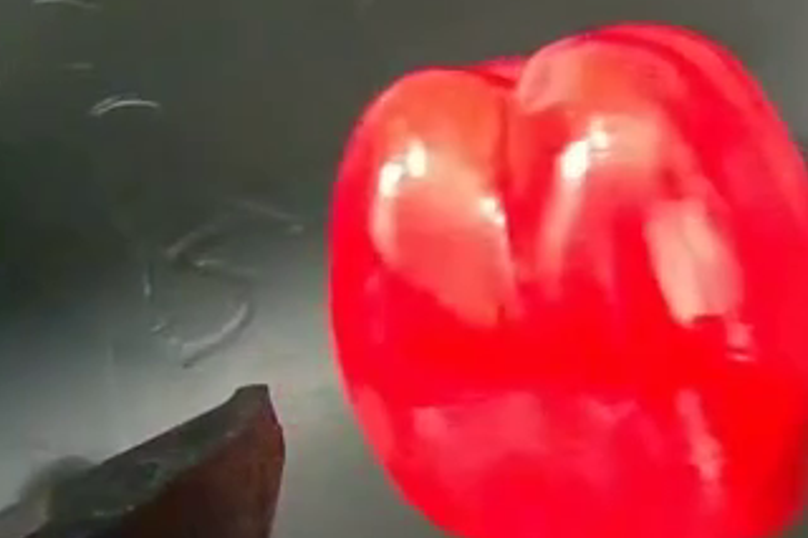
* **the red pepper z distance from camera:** 0.10 m
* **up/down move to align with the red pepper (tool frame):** 0.02 m up
